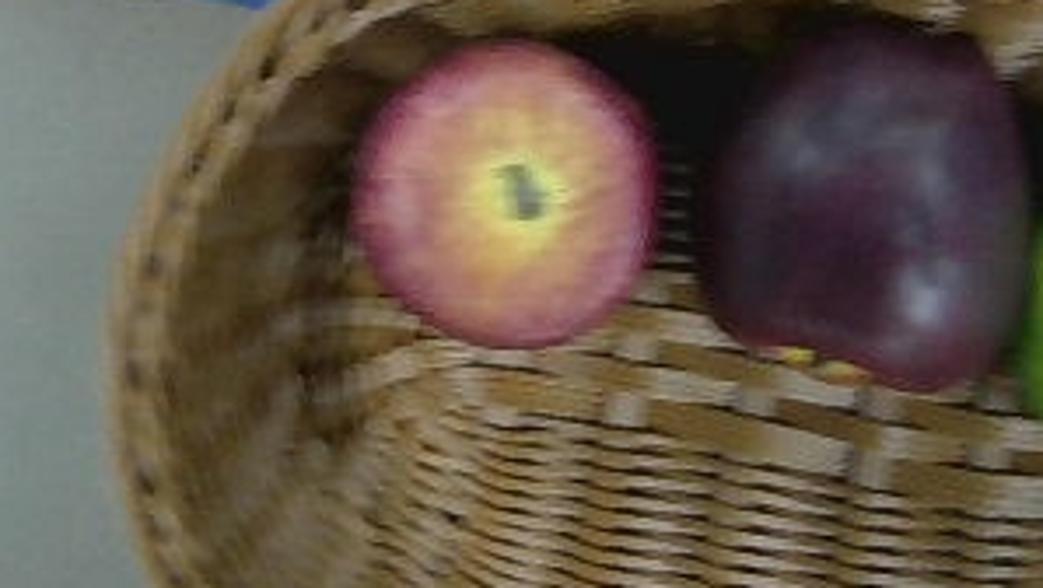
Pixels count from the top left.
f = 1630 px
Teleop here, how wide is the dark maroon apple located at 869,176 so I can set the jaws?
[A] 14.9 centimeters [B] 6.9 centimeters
B
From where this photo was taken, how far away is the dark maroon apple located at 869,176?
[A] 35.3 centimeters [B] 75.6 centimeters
A
